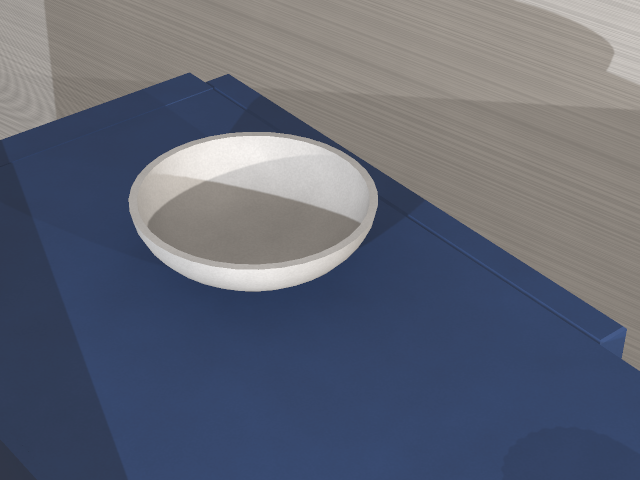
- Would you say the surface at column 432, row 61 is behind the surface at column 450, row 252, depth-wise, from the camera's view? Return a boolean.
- True
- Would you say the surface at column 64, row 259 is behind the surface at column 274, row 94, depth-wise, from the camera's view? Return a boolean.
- False
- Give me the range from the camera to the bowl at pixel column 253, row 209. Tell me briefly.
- 53.1 cm or so.
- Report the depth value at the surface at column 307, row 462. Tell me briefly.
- 42.6 cm from the camera.
